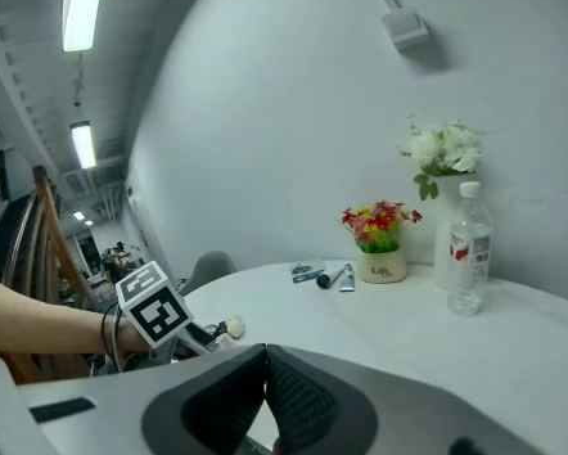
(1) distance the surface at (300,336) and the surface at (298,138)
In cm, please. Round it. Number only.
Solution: 57
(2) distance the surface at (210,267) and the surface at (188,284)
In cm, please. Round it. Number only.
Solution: 20
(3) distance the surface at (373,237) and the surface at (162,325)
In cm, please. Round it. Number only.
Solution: 42
